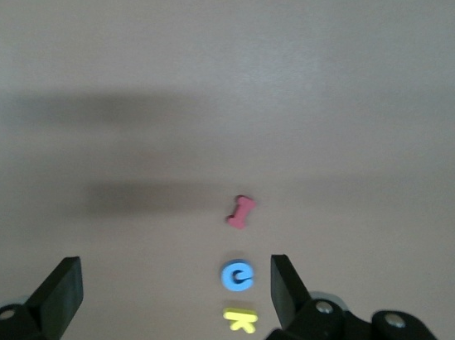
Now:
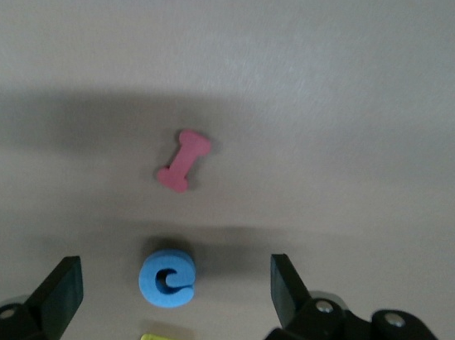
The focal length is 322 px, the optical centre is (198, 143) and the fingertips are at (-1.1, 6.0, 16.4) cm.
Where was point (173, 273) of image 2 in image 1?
[241, 272]
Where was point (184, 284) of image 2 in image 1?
[247, 277]
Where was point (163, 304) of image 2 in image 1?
[236, 289]
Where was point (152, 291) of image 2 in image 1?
[229, 283]
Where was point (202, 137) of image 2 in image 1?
[251, 199]
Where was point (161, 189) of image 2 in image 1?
[229, 228]
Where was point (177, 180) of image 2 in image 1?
[239, 223]
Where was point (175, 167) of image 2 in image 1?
[237, 216]
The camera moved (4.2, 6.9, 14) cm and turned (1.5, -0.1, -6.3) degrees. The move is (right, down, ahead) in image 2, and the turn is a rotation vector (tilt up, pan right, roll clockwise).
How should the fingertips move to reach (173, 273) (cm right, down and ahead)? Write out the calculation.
In image 1: (241, 272)
Lens distortion: small
Corrected for the turn = (241, 272) rotated by (-1.5, 0.1, 6.3) degrees = (227, 286)
Disparity in x = 227 - 173 = 54 px
Pixels from centre = 227 - 198 = 29 px
Depth = (focal length * move right - pixels from centre * move ahead) / disparity = (322 * 4.2 - 29 * 14) / 54 = (1352.4 - 406) / 54 = 946.4 / 54 = 17.5 cm
Right of the camera = (x - centre x) * depth / focal length = (173 - 198) * 17.5 / 322 = -1.4 cm
Down from the camera = (y - centre y) * depth / focal length = (273 - 143) * 17.5 / 322 = 7.1 cm
Offset = (right, down, depth) - fingertips = (-1.4, 7.1, 17.5) - (-1.1, 6.0, 16.4) = (-0.3, 1.1, 1.1) cm
Between the fingers? maybe
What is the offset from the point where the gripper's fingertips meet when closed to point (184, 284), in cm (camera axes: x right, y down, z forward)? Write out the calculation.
In image 1: (247, 277)
Lens distortion: small
Corrected for the turn = (247, 277) rotated by (-1.5, 0.1, 6.3) degrees = (232, 292)
Disparity in x = 232 - 184 = 48 px
Pixels from centre = 232 - 198 = 34 px
Depth = (focal length * move right - pixels from centre * move ahead) / disparity = (322 * 4.2 - 34 * 14) / 48 = (1352.4 - 476) / 48 = 876.4 / 48 = 18.3 cm
Right of the camera = (x - centre x) * depth / focal length = (184 - 198) * 18.3 / 322 = -0.8 cm
Down from the camera = (y - centre y) * depth / focal length = (284 - 143) * 18.3 / 322 = 8.0 cm
Offset = (right, down, depth) - fingertips = (-0.8, 8.0, 18.3) - (-1.1, 6.0, 16.4) = (0.3, 2.0, 1.9) cm
Between the fingers? no
